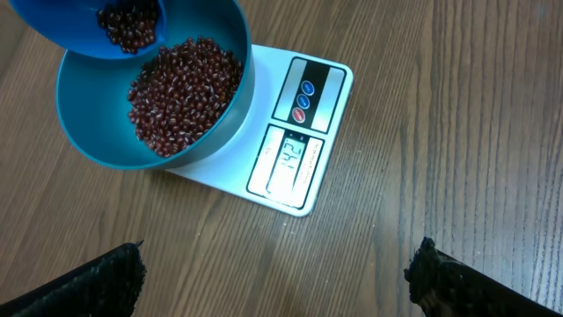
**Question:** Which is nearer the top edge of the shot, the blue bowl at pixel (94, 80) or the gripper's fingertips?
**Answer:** the blue bowl at pixel (94, 80)

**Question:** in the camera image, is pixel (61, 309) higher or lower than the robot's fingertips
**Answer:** lower

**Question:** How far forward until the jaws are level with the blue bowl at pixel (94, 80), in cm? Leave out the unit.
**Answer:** 19.1

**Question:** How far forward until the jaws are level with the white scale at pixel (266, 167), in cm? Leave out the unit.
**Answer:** 16.5

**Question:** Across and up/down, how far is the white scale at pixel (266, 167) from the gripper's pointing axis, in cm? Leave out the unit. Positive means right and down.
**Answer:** (-1.4, 5.2)

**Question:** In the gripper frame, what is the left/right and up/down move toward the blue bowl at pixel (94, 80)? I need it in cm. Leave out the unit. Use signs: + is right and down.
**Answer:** (-17.1, -2.3)

